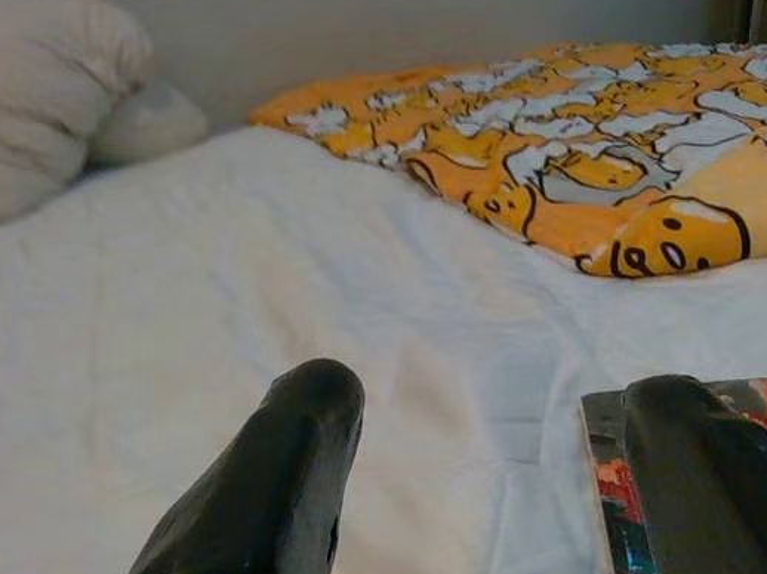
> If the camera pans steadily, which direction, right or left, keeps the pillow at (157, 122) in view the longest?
left
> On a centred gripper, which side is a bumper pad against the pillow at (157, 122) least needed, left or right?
right
